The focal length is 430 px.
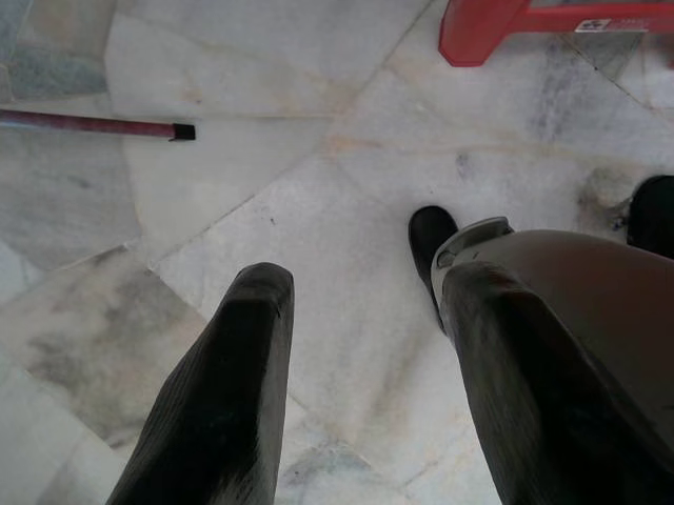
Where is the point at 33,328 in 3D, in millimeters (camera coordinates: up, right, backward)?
(-130, -525, -724)

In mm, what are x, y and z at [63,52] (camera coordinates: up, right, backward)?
(306, -426, -652)

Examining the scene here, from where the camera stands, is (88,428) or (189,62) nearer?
(189,62)

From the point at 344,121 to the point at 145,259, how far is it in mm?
376

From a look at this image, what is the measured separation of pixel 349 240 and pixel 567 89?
1.185 feet

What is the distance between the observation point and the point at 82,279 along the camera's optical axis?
696 mm

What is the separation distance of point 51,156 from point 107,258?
18.3 cm

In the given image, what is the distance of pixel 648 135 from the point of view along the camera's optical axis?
57.4 cm

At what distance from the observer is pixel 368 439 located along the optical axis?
0.670 m

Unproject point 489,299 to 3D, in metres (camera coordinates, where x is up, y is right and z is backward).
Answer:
(-0.009, 0.027, -0.078)

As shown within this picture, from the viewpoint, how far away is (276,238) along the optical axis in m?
0.647

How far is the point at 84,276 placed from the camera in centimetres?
69.5

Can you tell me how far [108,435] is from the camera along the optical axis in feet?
2.410

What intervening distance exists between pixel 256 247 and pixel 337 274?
0.129m

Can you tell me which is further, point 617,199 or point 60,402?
point 60,402

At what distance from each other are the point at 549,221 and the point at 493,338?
1.951 feet

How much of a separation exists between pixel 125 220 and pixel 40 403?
1.226 feet

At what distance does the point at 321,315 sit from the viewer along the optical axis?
65.4 cm

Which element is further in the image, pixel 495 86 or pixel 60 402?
pixel 60 402

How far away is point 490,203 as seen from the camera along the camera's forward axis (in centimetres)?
60.9

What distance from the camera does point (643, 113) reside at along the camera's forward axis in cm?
57.1
